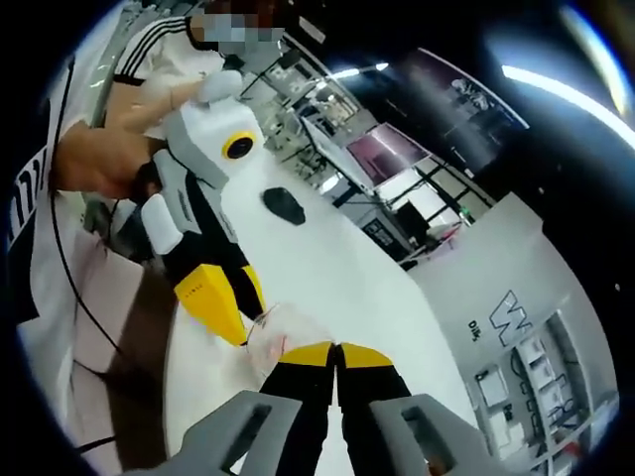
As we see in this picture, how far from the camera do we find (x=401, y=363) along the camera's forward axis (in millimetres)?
393

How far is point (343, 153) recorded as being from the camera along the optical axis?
76.3cm

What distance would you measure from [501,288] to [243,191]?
3.003 m

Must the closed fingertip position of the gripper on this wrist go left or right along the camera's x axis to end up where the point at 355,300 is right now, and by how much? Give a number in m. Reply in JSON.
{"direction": "right", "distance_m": 0.039}

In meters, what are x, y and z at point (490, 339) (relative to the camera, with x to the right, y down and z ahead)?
(2.024, 1.174, 1.884)

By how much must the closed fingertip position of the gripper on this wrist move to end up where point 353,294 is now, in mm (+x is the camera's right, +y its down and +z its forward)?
(36, 43, 301)

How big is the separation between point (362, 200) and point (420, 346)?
2.112 m

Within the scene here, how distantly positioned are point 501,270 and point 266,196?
298.9 centimetres

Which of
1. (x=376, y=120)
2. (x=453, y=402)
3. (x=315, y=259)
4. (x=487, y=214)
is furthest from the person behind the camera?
(x=376, y=120)

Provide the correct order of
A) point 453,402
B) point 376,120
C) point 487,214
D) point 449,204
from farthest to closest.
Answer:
point 376,120, point 449,204, point 487,214, point 453,402

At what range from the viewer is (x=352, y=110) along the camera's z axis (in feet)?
15.005

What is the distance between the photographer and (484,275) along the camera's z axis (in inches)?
88.15

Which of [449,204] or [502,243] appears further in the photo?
[449,204]

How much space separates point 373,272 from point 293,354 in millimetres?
554

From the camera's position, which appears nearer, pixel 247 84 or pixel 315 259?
pixel 315 259

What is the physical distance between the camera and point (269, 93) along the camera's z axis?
8.728ft

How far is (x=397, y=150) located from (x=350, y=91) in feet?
16.774

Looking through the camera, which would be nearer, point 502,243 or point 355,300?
point 355,300

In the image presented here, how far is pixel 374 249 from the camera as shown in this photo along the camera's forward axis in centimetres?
81.9

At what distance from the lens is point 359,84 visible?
13.625 ft

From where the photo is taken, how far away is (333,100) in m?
4.322

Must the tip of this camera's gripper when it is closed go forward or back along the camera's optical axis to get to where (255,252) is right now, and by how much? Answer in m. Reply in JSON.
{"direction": "forward", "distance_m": 0.141}

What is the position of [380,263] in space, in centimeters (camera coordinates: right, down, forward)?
(18.3, 5.9, 75.7)

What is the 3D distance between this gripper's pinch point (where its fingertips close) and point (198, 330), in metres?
0.127

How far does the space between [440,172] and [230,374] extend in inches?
196.88

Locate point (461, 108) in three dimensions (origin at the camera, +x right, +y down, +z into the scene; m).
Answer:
(0.454, -0.482, 0.499)

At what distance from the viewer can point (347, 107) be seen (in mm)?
4508
